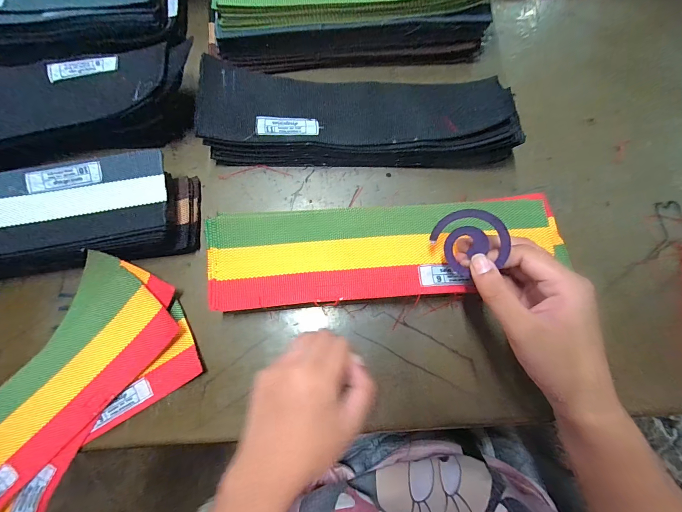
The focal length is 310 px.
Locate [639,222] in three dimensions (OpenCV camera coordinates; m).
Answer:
(0.301, -0.034, 0.308)

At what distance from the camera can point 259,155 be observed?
31.2 centimetres

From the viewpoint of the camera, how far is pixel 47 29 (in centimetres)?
32.8

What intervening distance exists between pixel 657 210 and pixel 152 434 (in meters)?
0.521

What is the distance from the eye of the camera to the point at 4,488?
24.9cm

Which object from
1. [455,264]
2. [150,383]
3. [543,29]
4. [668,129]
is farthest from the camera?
[543,29]

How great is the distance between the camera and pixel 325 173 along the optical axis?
0.320 meters

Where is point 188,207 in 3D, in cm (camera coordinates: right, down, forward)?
(-14.8, -4.8, 29.8)

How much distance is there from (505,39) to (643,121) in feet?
0.573

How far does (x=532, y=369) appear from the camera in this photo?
0.657 feet

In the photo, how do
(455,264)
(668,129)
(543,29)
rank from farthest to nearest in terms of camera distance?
(543,29) → (668,129) → (455,264)

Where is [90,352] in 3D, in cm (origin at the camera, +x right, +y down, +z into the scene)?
(-22.5, 8.6, 27.5)

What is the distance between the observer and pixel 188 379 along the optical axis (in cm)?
26.7

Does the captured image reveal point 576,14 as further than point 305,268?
Yes

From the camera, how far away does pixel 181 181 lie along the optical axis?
306 mm

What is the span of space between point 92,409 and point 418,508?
29.4cm

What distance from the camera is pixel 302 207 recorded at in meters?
0.310

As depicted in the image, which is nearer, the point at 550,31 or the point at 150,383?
the point at 150,383

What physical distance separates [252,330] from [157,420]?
108 mm

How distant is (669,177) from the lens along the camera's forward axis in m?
0.316

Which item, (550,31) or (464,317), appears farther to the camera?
(550,31)

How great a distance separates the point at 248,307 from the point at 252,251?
0.048 meters

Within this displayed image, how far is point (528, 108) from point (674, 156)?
6.09 inches
